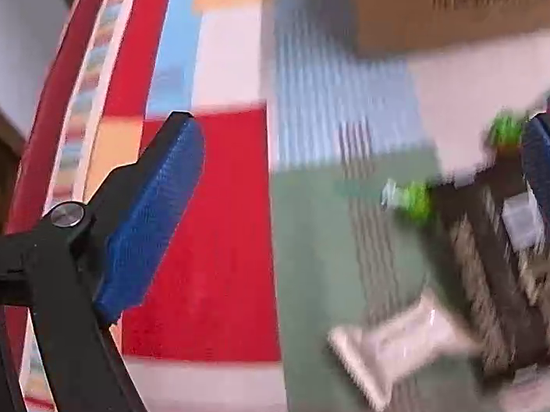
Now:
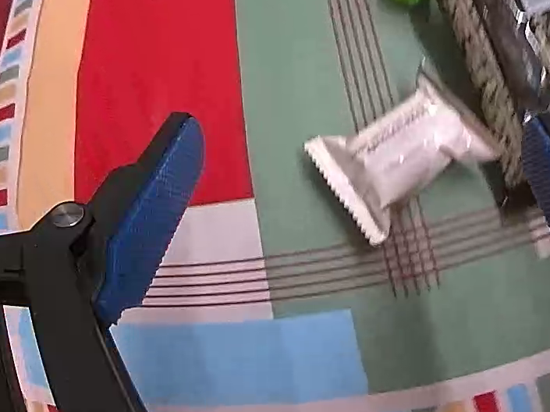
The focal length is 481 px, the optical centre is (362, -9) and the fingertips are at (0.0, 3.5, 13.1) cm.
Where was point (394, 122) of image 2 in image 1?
[401, 322]
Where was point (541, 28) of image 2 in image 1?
[524, 258]
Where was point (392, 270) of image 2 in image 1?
out of view
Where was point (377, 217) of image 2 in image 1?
[382, 390]
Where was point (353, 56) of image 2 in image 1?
[371, 266]
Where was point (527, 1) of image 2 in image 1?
[515, 236]
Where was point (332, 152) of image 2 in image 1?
[350, 341]
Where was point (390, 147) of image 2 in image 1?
[396, 340]
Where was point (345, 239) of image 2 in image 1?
[355, 405]
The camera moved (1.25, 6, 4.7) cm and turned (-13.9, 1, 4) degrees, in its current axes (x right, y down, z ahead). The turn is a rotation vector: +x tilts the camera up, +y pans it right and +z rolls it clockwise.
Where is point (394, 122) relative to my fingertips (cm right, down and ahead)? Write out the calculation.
In image 1: (401, 322)
Lens distortion: too large to triangulate
Estimated depth: about 17.8 cm
Right of the camera: about 1.2 cm
Down from the camera: about 5.0 cm
From the fingertips = (right, down, depth) - fingertips = (1.2, 5.0, 17.8) - (0.0, 3.5, 13.1) = (1.2, 1.5, 4.7) cm
Would the fingertips close on that exact spot? no
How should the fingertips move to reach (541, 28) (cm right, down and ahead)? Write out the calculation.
In image 1: (524, 258)
Lens distortion: too large to triangulate
Estimated depth: about 19.0 cm
Right of the camera: about 7.5 cm
Down from the camera: about 1.6 cm
From the fingertips = (right, down, depth) - fingertips = (7.5, 1.6, 19.0) - (0.0, 3.5, 13.1) = (7.5, -1.9, 5.9) cm
Would the fingertips close on that exact spot? no
